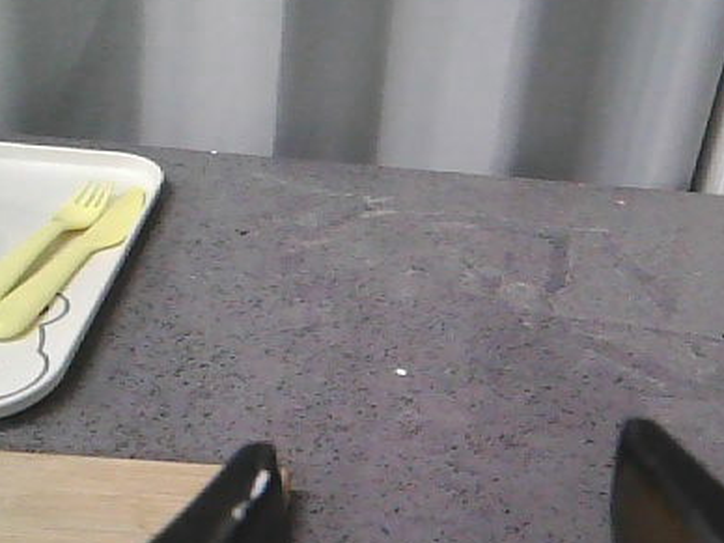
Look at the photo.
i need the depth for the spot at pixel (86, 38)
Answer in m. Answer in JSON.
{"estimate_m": 0.691}

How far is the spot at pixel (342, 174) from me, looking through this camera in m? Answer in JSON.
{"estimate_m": 0.668}

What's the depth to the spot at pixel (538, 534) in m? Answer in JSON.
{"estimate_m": 0.386}

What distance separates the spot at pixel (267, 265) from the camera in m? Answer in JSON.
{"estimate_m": 0.554}

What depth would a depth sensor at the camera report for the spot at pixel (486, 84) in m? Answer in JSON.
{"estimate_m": 0.670}

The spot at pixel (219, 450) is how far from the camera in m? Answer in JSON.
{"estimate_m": 0.419}

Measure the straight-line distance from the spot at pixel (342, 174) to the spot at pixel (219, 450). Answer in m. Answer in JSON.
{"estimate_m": 0.294}

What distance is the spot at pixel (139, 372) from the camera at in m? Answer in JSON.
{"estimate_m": 0.463}

